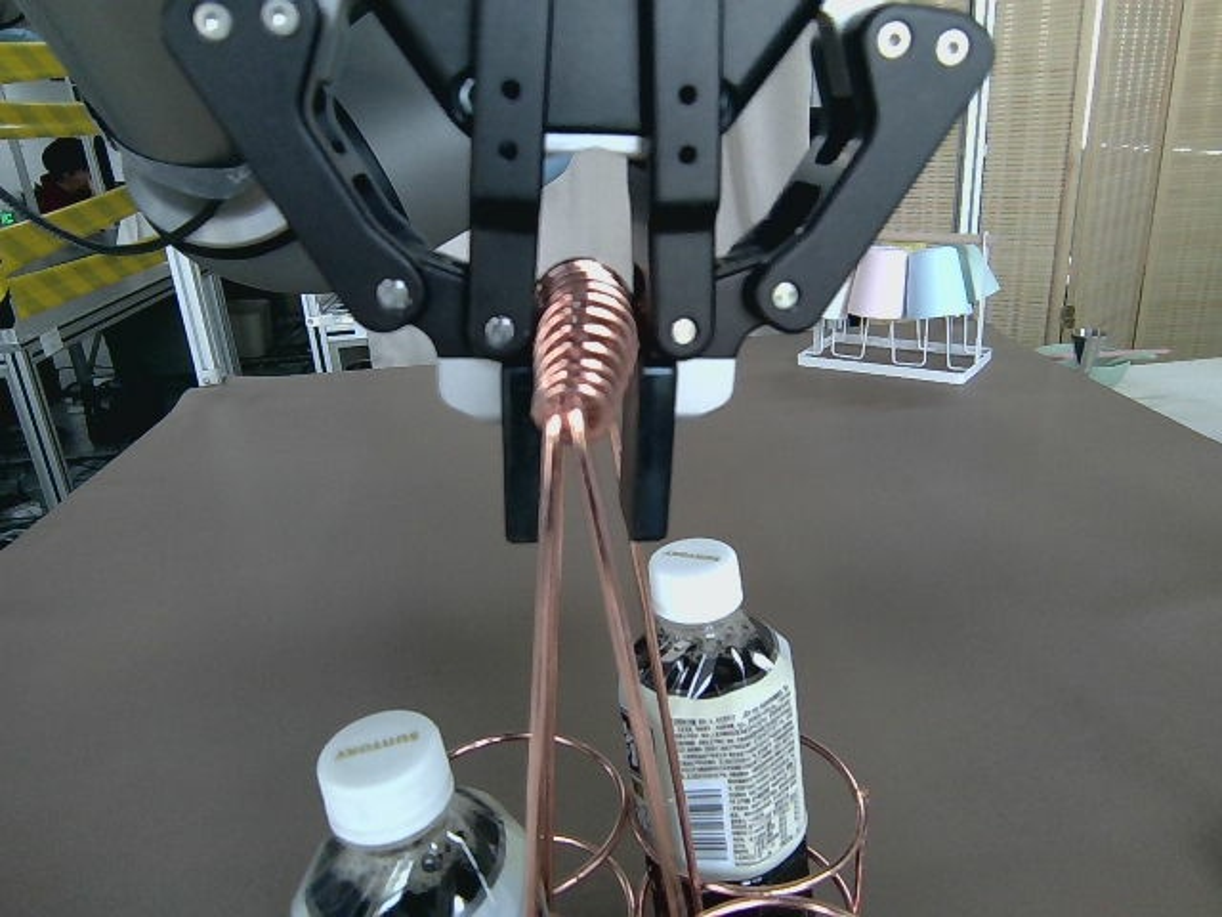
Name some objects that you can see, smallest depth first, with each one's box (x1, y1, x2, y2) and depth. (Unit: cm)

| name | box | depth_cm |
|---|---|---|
| bottle with white cap | [290, 711, 525, 917] | 20.3 |
| bottle with white cap | [636, 539, 808, 886] | 28.7 |
| white cup rack | [798, 233, 993, 384] | 121.6 |

